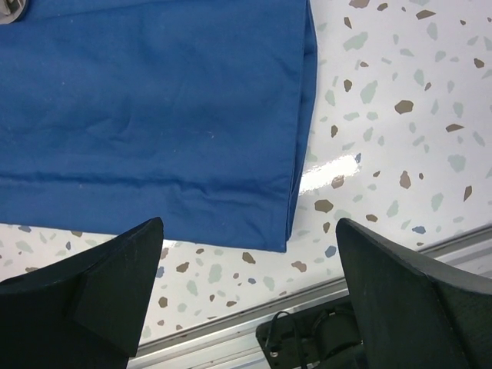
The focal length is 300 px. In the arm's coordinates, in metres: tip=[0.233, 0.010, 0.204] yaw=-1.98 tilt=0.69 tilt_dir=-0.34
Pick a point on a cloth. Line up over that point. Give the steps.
Cloth: pixel (146, 109)
Where the gripper would land: (260, 175)
Error right in the image ≈ -0.124 m
Error up in the image ≈ 0.070 m
Image right, in the arm's axes = (cos(yaw), sin(yaw)) = (cos(-1.98), sin(-1.98)) = (-0.398, -0.917)
Image up, in the arm's axes = (-sin(yaw), cos(yaw)) = (0.917, -0.398)
Move = error right * image right + error up * image up = -0.124 * (-0.398, -0.917) + 0.070 * (0.917, -0.398) = (0.114, 0.086) m
Target = tip + move = (0.233, 0.010) + (0.114, 0.086) = (0.347, 0.096) m
Length of the move = sqrt(0.114^2 + 0.086^2) = 0.143 m
Lined up to begin with (within 0.02 m)? 0.143 >= 0.02, so no
